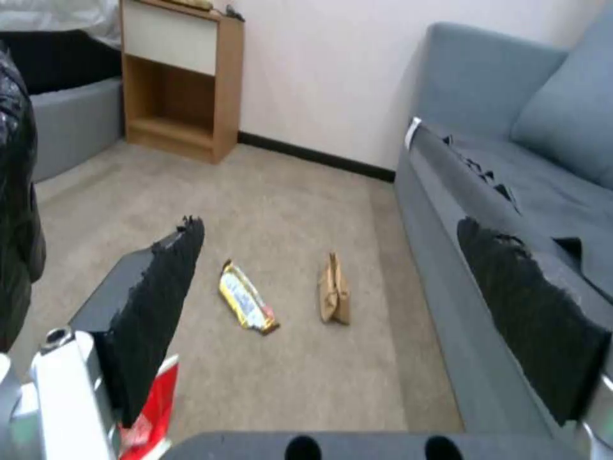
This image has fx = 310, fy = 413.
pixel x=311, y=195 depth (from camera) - 129.0 cm.
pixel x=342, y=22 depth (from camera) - 140.5 cm.
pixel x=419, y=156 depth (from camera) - 106.0 cm.
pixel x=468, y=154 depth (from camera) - 79.0 cm.
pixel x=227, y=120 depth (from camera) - 141.1 cm.
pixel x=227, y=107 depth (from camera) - 138.8 cm.
